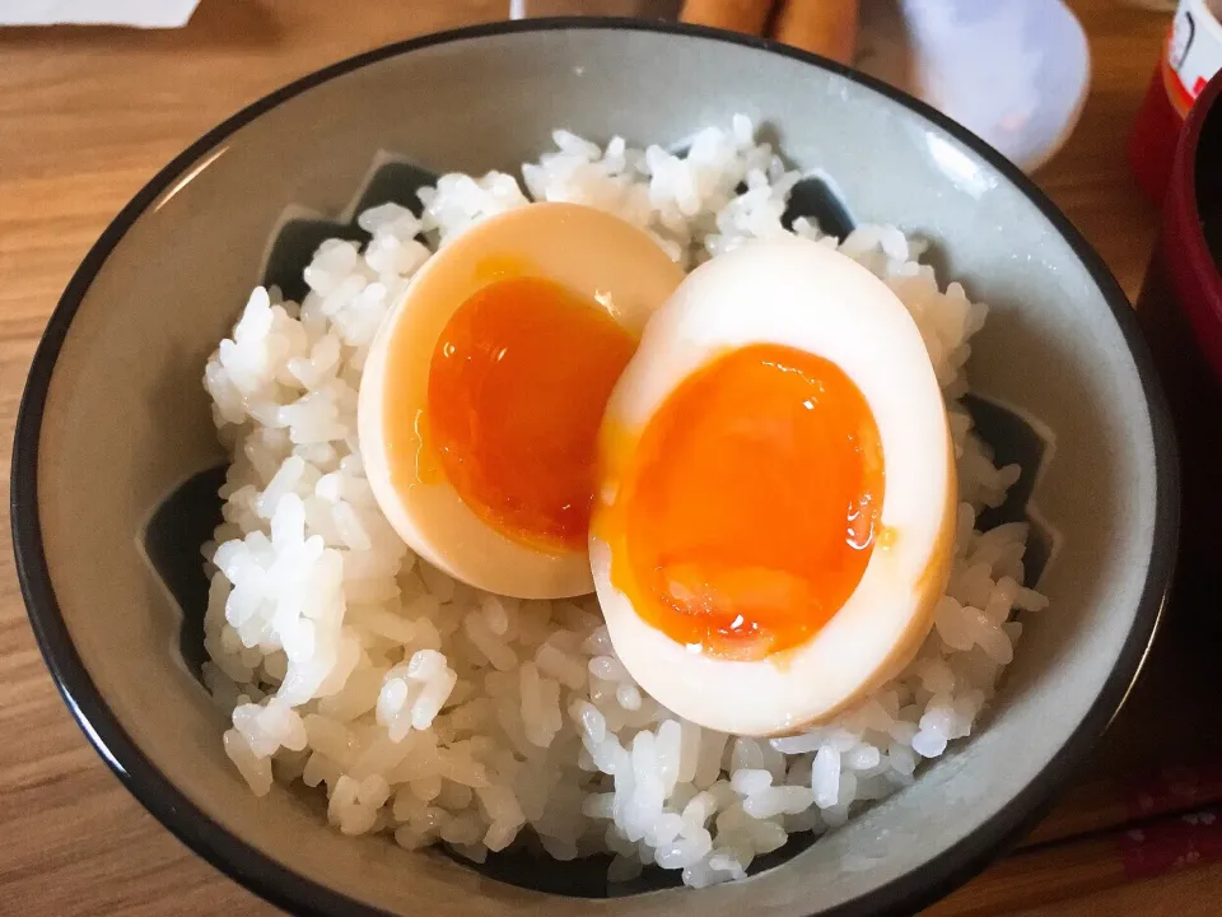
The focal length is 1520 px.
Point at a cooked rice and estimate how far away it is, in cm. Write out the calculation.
Location: (541, 670)
Edges: (217, 530), (1012, 645)
Size in pixels = √((1012 − 217)² + (645 − 530)²) = 803 px
Actual size ≈ 9.0 cm
Depth = focal length × actual size / size in pixels = 1520 × 9.0 / 803 = 17.0 cm
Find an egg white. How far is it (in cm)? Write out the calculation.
Location: (910, 498)
Edges: (792, 731), (803, 242)
Size in pixels = √((803 − 792)² + (731 − 242)²) = 489 px
Actual size ≈ 5.2 cm
Depth = focal length × actual size / size in pixels = 1520 × 5.2 / 489 = 16.2 cm
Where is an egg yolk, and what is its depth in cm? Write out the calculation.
Location: (751, 502)
Edges: (693, 647), (810, 354)
Size in pixels = √((810 − 693)² + (647 − 354)²) = 315 px
Actual size ≈ 3.4 cm
Depth = focal length × actual size / size in pixels = 1520 × 3.4 / 315 = 16.4 cm
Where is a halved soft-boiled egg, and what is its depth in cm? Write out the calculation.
Location: (774, 490)
Edges: (747, 731), (801, 242)
Size in pixels = √((801 − 747)² + (731 − 242)²) = 492 px
Actual size ≈ 5.3 cm
Depth = focal length × actual size / size in pixels = 1520 × 5.3 / 492 = 16.4 cm
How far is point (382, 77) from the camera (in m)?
0.188
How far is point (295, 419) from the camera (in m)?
0.178
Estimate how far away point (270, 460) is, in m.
0.180
